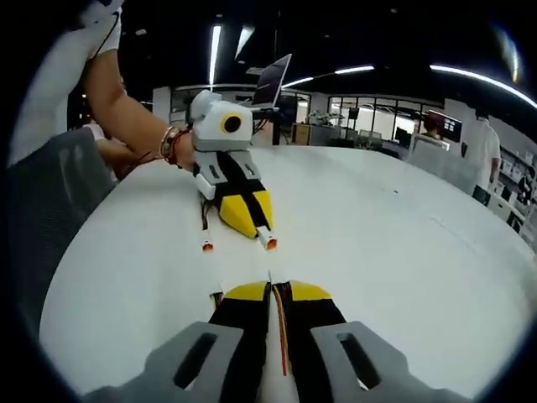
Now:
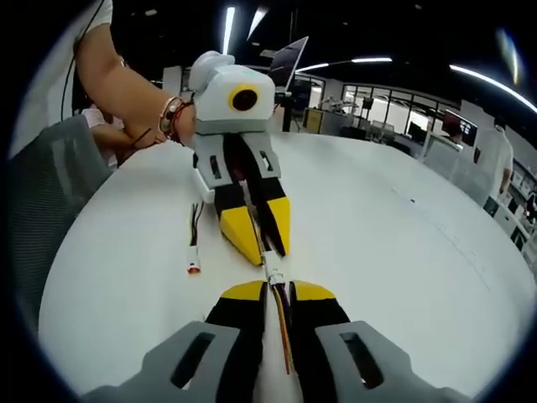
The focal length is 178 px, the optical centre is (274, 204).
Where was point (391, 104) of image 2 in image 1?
[377, 112]
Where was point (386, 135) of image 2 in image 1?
[374, 143]
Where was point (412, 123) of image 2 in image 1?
[398, 129]
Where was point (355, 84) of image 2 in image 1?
[340, 95]
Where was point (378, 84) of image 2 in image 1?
[363, 93]
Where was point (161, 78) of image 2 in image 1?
[151, 99]
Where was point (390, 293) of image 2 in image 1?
[384, 263]
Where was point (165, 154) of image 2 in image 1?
[167, 167]
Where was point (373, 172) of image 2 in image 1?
[360, 174]
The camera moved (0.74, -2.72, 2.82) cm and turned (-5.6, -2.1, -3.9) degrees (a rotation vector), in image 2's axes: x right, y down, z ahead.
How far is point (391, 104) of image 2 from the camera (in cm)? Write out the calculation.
Same point in image 1: (377, 112)
Lens distortion: too large to triangulate
Depth by eye ~ 416.9 cm
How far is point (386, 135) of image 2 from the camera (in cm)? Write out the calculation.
Same point in image 1: (374, 143)
Lens distortion: too large to triangulate
Depth by eye ~ 392.1 cm
